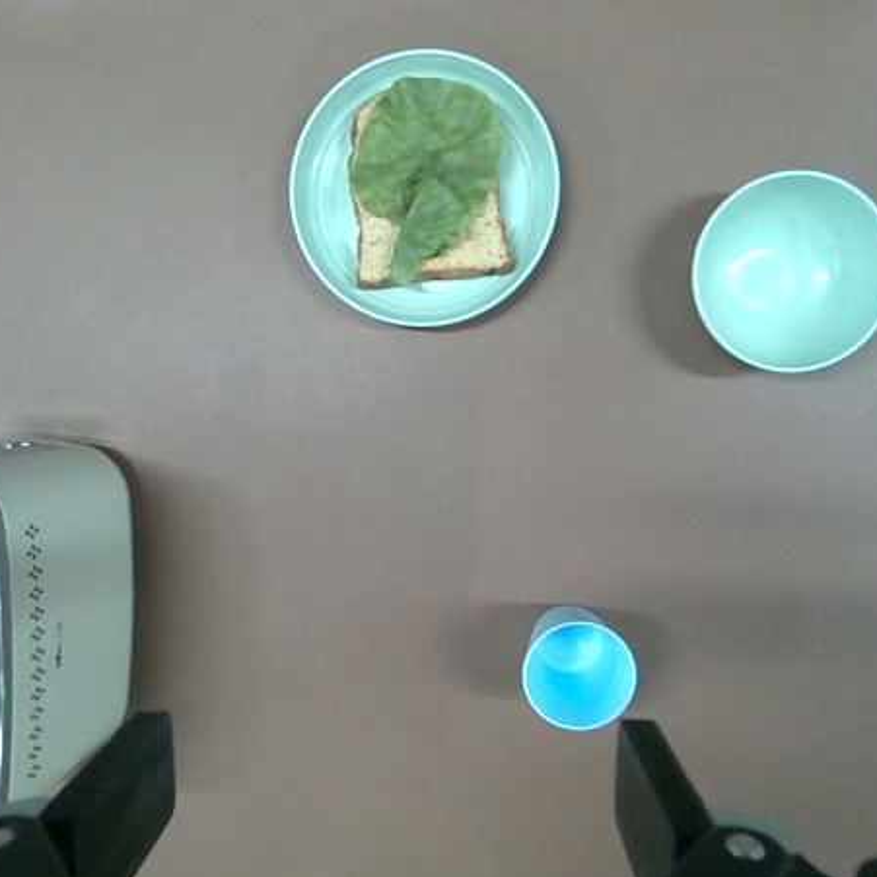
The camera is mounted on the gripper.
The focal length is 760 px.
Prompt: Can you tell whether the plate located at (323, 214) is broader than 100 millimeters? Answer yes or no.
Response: Yes

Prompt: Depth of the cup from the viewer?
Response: The cup is at a depth of 589 millimeters.

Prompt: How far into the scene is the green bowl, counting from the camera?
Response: The distance from the camera to the green bowl is 546 millimeters.

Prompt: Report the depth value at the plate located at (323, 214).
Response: In camera coordinates, the plate located at (323, 214) has a depth of 573 millimeters.

